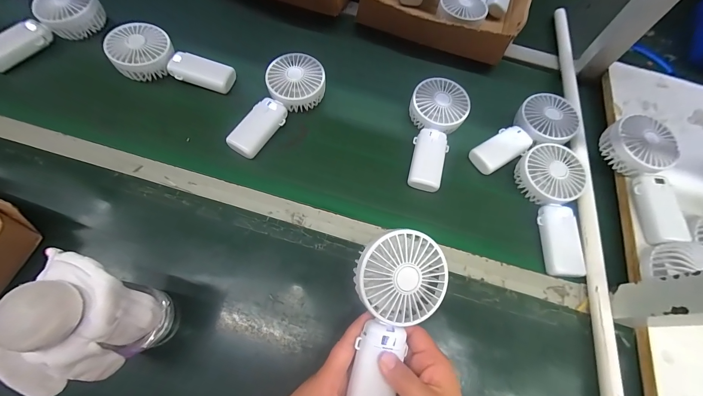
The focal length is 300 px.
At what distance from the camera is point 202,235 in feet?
1.195

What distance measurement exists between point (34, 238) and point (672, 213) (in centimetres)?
76.2

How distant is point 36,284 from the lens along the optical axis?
202mm

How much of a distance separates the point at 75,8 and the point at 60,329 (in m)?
0.526

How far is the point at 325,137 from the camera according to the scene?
467mm

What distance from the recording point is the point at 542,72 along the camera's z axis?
1.847ft

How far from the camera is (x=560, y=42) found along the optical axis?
564mm

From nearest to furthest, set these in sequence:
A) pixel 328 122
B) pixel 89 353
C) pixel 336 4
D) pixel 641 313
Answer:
pixel 89 353
pixel 641 313
pixel 328 122
pixel 336 4

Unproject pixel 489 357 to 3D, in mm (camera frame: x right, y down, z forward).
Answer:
(156, 181, 339)

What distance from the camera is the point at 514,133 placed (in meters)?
0.452

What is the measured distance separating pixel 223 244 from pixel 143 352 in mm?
129

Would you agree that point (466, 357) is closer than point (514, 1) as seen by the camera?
Yes

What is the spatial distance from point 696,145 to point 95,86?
3.691ft

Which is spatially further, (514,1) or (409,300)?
(514,1)

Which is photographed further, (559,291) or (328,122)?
(328,122)

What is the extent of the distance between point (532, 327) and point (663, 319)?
0.437ft

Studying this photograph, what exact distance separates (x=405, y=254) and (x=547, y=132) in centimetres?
33.4

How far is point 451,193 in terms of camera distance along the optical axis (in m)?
0.436

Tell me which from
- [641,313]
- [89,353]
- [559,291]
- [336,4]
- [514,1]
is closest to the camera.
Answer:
[89,353]

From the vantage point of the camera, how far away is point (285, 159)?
0.453m

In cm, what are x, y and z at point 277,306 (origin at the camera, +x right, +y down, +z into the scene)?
(-8.6, 12.5, 34.4)

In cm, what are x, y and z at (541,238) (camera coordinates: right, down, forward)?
(25.7, 5.5, 40.4)

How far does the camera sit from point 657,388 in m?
0.320
